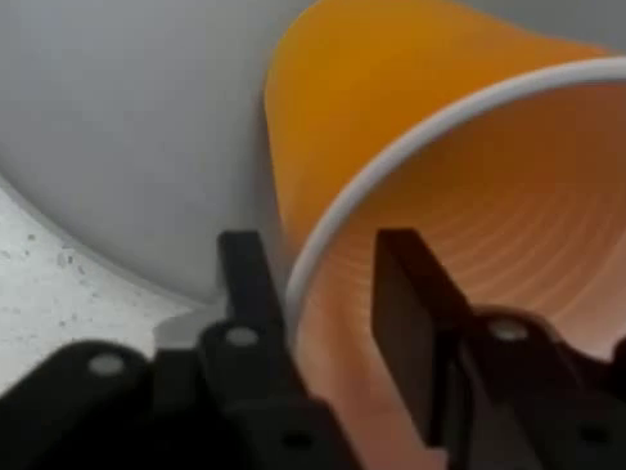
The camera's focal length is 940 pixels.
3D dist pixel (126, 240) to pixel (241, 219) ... 3.4 centimeters
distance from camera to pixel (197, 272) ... 27.5 centimeters
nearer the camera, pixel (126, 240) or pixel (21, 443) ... Pixel (21, 443)
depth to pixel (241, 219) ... 27.6 centimeters
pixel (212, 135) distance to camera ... 26.5 centimeters
